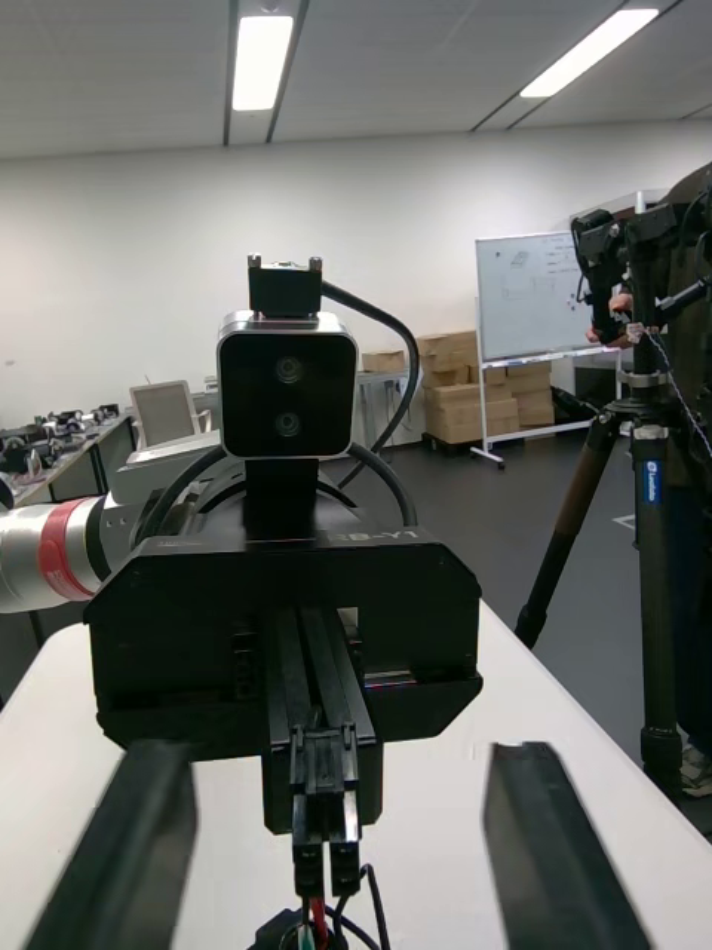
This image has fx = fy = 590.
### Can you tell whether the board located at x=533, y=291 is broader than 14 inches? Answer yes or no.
yes

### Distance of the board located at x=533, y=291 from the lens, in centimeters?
about 428 centimeters

